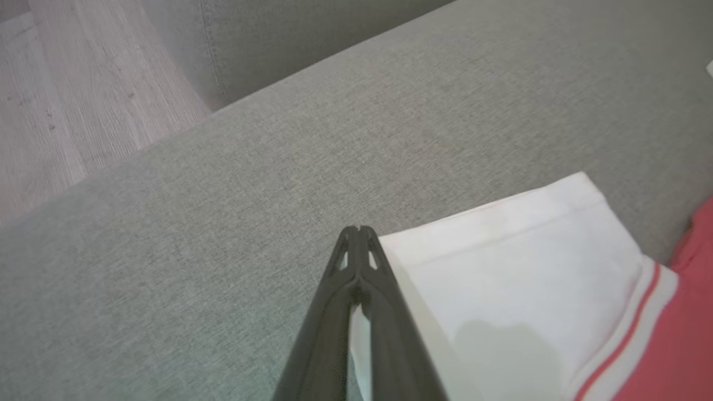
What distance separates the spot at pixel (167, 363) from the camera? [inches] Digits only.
4.4
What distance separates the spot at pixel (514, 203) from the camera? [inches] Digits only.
5.5
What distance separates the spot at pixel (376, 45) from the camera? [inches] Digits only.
7.2
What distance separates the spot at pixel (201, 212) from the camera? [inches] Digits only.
5.3
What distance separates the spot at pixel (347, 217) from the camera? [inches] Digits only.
5.3
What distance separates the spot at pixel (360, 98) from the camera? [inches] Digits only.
6.3
